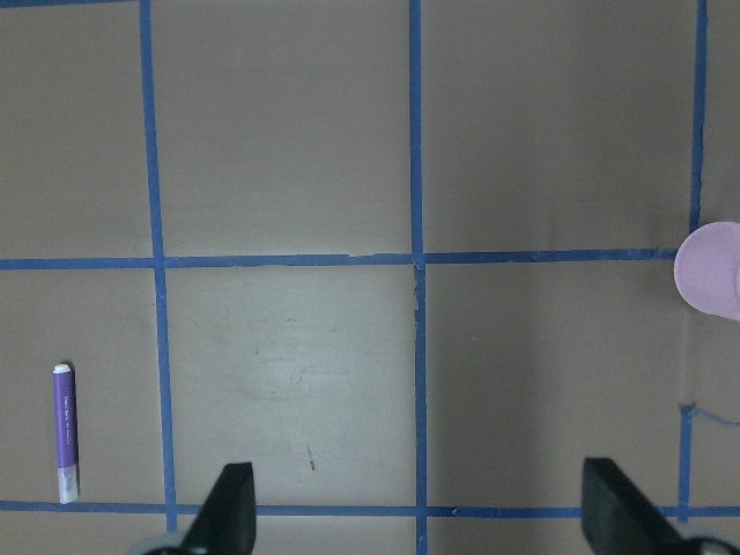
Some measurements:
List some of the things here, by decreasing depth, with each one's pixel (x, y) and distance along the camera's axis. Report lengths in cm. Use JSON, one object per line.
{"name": "purple marker", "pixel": [63, 377], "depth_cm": 51.8}
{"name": "pink cup", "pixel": [707, 265], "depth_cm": 43.3}

